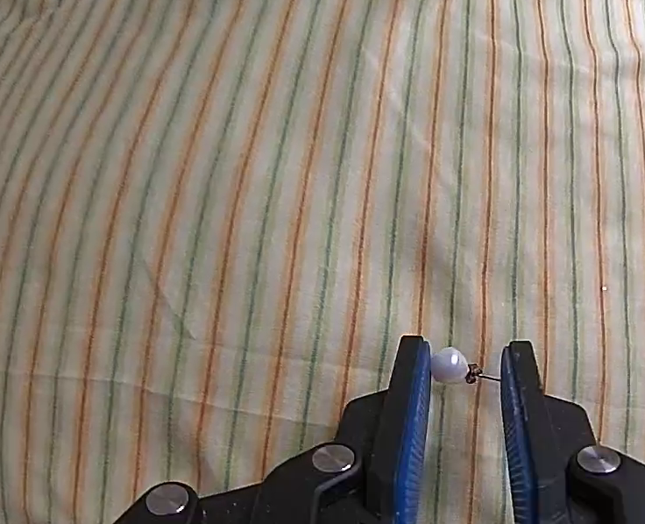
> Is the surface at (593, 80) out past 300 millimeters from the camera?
No.
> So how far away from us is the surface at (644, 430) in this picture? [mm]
Somewhere near 133 millimeters.
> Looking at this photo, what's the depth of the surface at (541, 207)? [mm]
153 millimeters, roughly.
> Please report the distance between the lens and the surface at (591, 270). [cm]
14.7 centimeters, roughly.
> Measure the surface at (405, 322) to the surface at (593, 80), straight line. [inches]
They're about 4.2 inches apart.
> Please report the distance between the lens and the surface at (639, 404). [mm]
Close to 135 millimeters.
